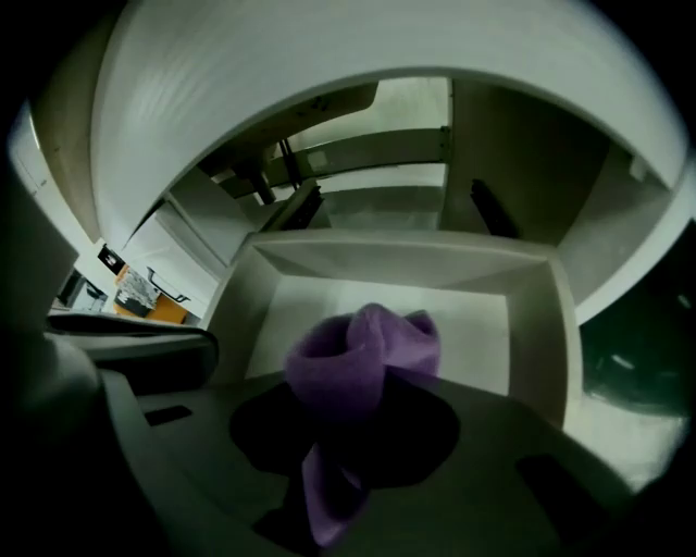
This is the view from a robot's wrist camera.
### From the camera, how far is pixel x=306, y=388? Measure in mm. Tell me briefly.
Estimated at 68 millimetres.

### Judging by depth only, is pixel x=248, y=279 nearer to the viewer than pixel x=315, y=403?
no

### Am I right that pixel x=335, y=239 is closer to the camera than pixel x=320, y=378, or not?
no

